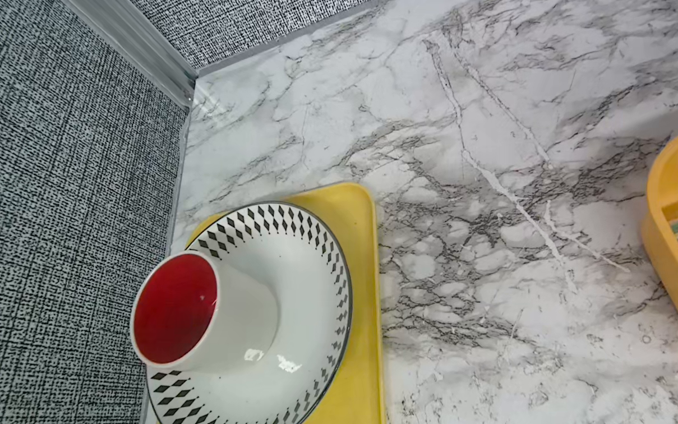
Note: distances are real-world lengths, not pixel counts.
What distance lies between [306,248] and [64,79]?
334 mm

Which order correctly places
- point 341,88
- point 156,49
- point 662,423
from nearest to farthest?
point 662,423
point 341,88
point 156,49

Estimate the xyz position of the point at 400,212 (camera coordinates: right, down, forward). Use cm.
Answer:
(5.9, 0.2, 34.3)

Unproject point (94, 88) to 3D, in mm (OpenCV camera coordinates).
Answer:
(-281, -133, 490)

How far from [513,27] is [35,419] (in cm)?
55.8

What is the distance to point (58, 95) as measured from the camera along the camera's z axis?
44.9cm

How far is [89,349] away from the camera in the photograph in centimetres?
40.7

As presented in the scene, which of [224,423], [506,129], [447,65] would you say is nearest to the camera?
[224,423]

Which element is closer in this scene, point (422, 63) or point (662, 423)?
point (662, 423)

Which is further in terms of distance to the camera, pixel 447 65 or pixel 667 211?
pixel 447 65

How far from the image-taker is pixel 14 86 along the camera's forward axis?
0.414m

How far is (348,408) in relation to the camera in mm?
288

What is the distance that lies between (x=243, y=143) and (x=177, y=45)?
208 mm

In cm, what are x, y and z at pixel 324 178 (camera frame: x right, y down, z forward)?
(-1.1, -3.1, 39.5)

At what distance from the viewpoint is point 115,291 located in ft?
1.467

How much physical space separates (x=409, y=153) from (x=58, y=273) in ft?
1.186

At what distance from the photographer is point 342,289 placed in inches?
11.86

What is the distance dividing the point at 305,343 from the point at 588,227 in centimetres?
24.4

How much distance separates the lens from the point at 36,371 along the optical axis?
0.364 m

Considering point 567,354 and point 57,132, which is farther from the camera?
point 57,132

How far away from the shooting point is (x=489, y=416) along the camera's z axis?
9.77 inches

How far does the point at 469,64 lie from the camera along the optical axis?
377 millimetres

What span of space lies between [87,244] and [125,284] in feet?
0.186
